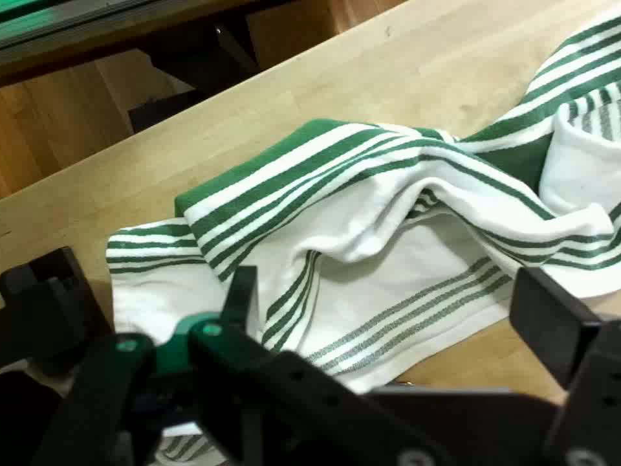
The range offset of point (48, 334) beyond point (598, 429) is 28 centimetres.
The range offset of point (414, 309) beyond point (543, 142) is 6 centimetres.
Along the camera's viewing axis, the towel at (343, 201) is 34 centimetres out.
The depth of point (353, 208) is 33 centimetres.
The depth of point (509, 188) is 35 centimetres.
